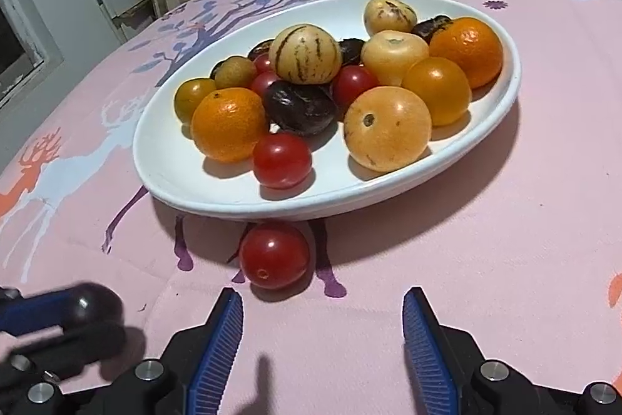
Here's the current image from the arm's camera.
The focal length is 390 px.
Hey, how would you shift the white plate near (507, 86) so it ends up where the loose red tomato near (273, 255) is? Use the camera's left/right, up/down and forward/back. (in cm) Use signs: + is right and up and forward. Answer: (-11.4, -8.1, -2.2)
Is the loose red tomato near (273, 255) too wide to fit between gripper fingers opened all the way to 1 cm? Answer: Yes.
